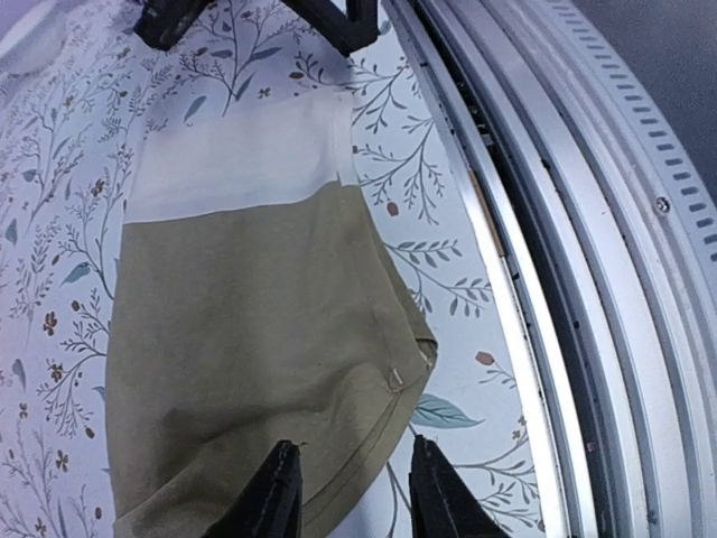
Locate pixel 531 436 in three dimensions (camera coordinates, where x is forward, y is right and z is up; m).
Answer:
(0.148, 0.080, -0.078)

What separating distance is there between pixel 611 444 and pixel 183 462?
20.5 cm

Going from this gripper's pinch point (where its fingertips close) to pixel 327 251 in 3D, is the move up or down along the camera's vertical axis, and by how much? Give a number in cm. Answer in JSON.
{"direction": "up", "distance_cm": 5.7}

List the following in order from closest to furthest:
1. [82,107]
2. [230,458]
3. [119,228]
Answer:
1. [230,458]
2. [119,228]
3. [82,107]

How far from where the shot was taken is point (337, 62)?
243 millimetres

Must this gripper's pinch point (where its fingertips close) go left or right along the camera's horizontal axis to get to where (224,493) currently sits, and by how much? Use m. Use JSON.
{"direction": "left", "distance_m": 0.060}

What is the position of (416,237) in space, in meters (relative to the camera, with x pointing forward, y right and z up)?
(0.189, 0.030, 0.013)

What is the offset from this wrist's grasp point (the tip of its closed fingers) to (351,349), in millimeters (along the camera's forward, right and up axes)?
(75, -2, 13)

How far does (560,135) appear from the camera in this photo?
0.653 ft

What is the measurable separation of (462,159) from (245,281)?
139 mm

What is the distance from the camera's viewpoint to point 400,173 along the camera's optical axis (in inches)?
7.99

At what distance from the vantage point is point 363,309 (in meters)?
0.173

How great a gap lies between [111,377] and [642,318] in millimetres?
281

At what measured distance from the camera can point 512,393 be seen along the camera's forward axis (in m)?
0.157

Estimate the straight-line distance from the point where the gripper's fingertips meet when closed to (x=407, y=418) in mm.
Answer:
70

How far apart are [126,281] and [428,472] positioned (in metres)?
0.193

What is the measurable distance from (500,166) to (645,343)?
0.442ft

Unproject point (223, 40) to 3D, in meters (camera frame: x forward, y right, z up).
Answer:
(0.276, -0.113, 0.190)

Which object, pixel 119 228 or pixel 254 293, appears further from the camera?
pixel 119 228

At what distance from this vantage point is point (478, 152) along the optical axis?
22.2 cm

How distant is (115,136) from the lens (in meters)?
0.253

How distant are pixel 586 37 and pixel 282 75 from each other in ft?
0.782

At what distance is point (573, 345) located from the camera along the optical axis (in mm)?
176

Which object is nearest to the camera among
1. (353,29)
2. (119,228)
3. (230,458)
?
(230,458)

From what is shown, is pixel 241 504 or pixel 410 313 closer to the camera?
pixel 241 504

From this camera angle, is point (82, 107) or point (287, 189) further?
point (82, 107)

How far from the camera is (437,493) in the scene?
0.068m
